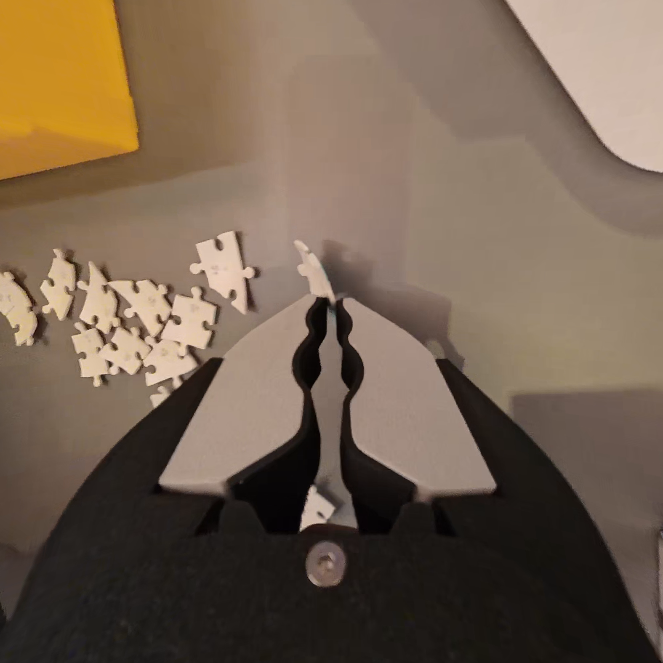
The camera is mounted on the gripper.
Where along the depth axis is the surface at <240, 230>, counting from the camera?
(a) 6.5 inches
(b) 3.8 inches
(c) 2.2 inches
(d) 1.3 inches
(a)

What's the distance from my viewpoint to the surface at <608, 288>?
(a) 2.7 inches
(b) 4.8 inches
(b)

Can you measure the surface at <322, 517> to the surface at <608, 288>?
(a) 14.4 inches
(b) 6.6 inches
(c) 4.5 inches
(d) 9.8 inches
(b)

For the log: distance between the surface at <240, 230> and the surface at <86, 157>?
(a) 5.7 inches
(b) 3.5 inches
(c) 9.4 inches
(b)

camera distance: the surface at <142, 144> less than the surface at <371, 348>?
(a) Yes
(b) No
(b)

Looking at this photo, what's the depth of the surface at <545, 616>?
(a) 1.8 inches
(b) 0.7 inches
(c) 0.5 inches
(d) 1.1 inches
(a)

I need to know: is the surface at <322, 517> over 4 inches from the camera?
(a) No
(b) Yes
(b)

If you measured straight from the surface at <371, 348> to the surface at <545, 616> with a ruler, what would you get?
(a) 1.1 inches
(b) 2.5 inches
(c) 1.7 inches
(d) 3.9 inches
(b)

